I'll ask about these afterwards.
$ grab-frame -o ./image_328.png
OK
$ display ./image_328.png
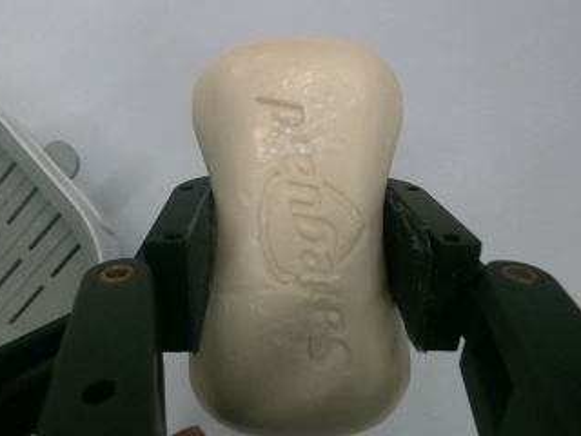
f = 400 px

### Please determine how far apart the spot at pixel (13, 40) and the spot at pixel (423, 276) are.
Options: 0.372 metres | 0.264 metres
0.264 metres

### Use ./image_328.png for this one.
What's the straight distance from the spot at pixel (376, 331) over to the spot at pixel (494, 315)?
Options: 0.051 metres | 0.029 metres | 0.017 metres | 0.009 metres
0.029 metres

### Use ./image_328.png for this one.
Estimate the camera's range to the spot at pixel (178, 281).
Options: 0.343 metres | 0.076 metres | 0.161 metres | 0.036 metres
0.076 metres

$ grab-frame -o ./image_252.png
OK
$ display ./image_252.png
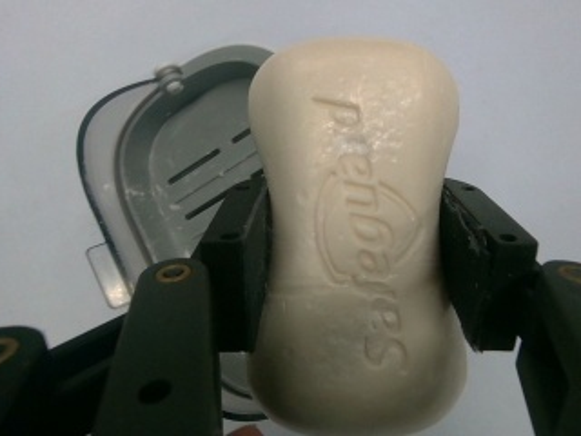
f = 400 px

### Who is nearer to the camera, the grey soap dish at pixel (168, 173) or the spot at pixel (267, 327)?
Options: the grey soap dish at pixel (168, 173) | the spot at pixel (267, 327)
the spot at pixel (267, 327)

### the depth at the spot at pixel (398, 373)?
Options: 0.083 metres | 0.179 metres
0.083 metres

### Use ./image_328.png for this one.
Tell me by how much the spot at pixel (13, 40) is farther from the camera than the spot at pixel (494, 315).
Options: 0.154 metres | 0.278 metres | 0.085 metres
0.154 metres

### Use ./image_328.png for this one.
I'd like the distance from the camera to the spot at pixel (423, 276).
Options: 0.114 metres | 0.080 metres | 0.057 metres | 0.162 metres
0.080 metres

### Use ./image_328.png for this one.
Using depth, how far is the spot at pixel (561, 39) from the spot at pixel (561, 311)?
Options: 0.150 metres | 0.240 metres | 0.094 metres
0.240 metres

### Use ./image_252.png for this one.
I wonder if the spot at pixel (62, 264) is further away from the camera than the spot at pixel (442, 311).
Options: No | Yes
Yes

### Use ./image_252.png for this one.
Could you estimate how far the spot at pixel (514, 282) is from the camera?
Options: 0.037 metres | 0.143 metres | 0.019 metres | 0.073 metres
0.073 metres

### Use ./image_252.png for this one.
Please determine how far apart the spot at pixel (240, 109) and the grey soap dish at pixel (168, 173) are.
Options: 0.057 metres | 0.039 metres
0.039 metres

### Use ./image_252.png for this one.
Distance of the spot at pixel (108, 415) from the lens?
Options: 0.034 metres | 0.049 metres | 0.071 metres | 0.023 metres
0.049 metres

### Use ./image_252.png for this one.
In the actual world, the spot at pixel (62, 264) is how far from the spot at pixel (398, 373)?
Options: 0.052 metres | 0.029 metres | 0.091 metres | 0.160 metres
0.160 metres

